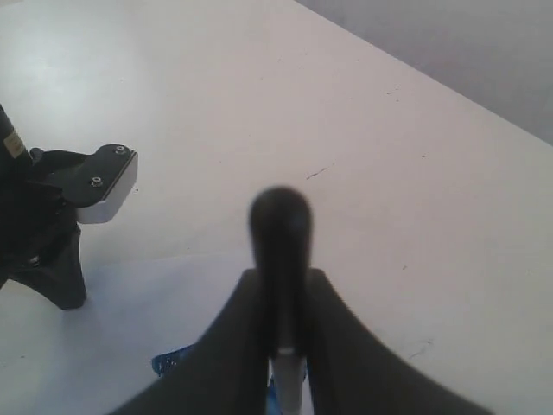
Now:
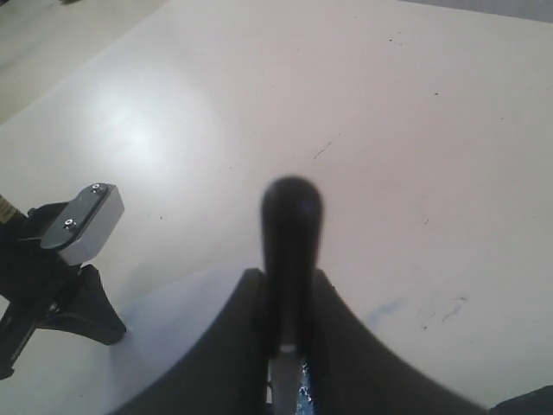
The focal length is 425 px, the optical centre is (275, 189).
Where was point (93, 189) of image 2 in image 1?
[116, 150]
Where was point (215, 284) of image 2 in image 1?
[193, 273]
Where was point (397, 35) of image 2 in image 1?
[395, 90]
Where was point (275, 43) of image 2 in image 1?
[278, 53]
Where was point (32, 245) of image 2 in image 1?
[43, 191]
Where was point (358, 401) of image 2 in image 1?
on the gripper
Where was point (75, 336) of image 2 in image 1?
[21, 290]
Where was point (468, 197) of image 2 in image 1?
[442, 255]
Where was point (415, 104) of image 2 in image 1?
[405, 157]
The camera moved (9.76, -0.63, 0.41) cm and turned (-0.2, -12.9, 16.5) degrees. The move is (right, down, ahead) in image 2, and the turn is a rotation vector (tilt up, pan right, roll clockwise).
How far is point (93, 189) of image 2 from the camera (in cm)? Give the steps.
In image 1: (116, 150)
Lens distortion: small
Without the rotation = (116, 150) rotated by (0.2, 12.9, -16.5) degrees = (213, 182)
Disparity in x = 213 - 93 = 120 px
Pixels from centre = 213 - 275 = -62 px
Depth = (focal length × move right - pixels from centre × move ahead) / disparity = (425 × 9.76 - (-62) × 0.41) / 120 = (4148 - (-25.42)) / 120 = 4173.42 / 120 = 34.8 cm
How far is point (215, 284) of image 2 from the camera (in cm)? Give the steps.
In image 1: (193, 273)
Lens distortion: small
Without the rotation = (193, 273) rotated by (0.2, 12.9, -16.5) degrees = (315, 277)
Disparity in x = 315 - 215 = 100 px
Pixels from centre = 315 - 275 = 40 px
Depth = (focal length × move right - pixels from centre × move ahead) / disparity = (425 × 9.76 - 40 × 0.41) / 100 = (4148 - 16.4) / 100 = 4131.6 / 100 = 41.3 cm
